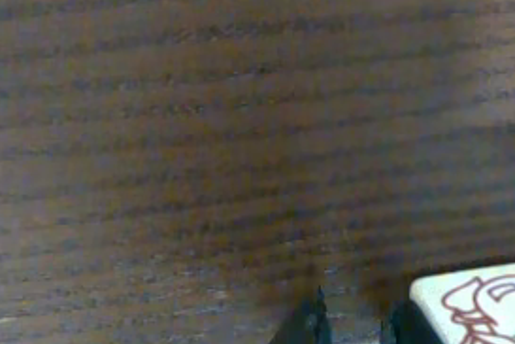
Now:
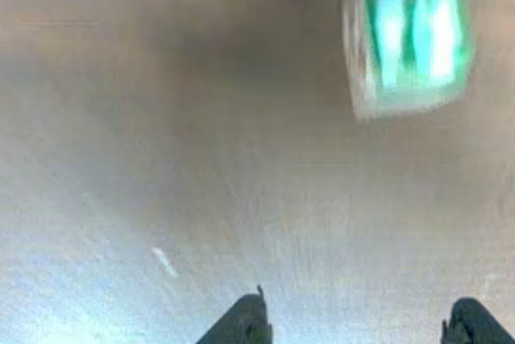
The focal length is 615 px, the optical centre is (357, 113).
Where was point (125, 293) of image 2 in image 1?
out of view
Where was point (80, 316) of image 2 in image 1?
out of view
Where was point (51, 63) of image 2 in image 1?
out of view
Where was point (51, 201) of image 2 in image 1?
out of view
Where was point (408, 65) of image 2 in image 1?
out of view
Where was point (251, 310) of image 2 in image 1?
on the gripper
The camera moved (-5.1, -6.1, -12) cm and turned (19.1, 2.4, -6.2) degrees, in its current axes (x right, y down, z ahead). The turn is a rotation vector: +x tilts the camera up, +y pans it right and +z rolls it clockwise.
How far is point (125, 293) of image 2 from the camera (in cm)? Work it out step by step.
Match in image 1: out of view, so can't triangulate
Estimated depth: about 18.7 cm
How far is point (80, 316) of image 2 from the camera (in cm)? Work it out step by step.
Match in image 1: out of view, so can't triangulate
Estimated depth: about 18.3 cm
